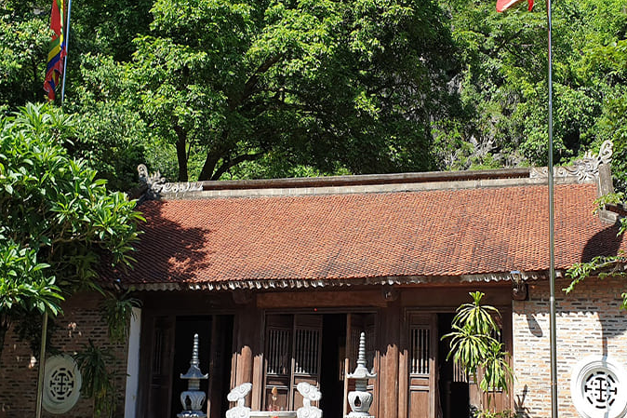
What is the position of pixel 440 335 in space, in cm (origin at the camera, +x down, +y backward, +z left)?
(214, -1351, -215)

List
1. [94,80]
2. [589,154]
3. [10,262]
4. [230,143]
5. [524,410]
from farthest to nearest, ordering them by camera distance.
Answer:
[230,143]
[94,80]
[589,154]
[524,410]
[10,262]

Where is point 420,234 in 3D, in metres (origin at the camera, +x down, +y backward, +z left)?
(0.40, -12.92, -1.72)

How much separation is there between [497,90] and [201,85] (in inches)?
382

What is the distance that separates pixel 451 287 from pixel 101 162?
625cm

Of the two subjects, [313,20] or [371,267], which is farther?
[313,20]

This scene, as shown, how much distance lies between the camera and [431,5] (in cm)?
2064

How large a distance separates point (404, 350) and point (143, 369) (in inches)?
172

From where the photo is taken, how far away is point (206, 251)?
44.7ft

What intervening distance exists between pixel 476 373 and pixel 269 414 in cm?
327

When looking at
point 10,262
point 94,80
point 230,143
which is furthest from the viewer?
point 230,143

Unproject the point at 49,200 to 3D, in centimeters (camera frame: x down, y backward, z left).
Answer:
(-9, -944, 296)

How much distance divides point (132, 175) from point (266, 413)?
30.3 ft

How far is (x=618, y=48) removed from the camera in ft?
31.2

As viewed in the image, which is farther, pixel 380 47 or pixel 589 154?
pixel 380 47

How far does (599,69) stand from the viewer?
24.2m

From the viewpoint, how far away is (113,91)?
16748 mm

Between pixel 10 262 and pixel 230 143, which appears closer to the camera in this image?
pixel 10 262

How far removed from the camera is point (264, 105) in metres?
20.3

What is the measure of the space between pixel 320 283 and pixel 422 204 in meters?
3.10

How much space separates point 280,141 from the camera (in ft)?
68.7

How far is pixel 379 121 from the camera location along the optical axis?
20.0 m

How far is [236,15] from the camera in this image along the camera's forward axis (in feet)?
60.1
